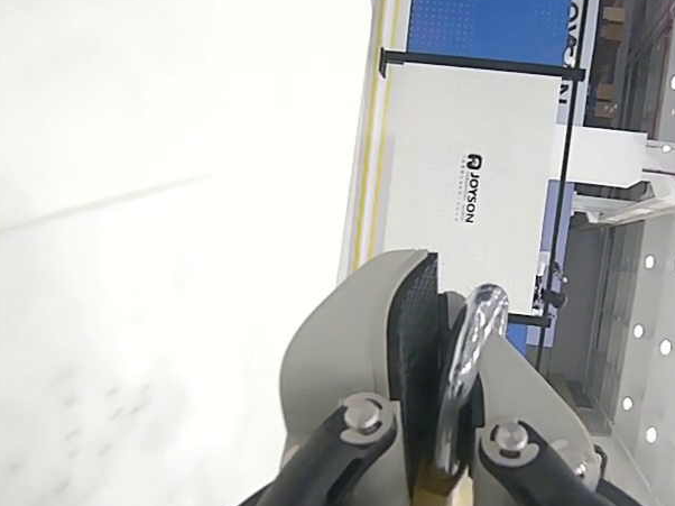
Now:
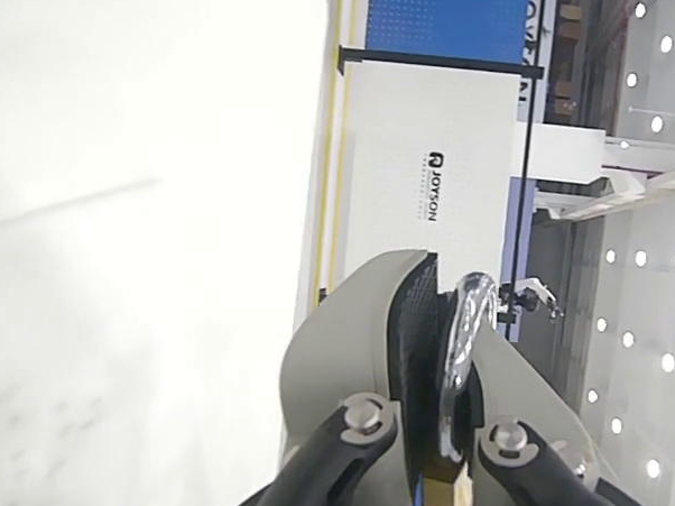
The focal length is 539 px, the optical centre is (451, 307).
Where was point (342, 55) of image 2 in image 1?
[384, 57]
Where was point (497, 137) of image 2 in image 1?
[536, 139]
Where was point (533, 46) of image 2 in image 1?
[574, 48]
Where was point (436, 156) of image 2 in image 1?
[475, 158]
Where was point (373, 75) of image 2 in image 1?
[414, 77]
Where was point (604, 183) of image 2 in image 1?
[645, 187]
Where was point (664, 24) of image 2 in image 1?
out of view
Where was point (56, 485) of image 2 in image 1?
[105, 465]
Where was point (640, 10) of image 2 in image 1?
out of view
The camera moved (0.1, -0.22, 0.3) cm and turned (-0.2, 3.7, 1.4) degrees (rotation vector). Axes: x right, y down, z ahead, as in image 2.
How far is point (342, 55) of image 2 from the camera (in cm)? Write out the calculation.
Same point in image 1: (384, 57)
Lens distortion: small
Corrected for the turn = (384, 57) rotated by (0.2, -3.7, -1.4) degrees = (342, 54)
Parallax in y = 54 - 55 = -1 px, too small to triangulate
Depth ≈ 300.8 cm
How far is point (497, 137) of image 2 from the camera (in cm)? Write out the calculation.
Same point in image 1: (536, 139)
Lens distortion: small
Corrected for the turn = (536, 139) rotated by (0.2, -3.7, -1.4) degrees = (497, 137)
Parallax in x = 497 - 497 = 0 px, too small to triangulate
Depth ≈ 302.1 cm
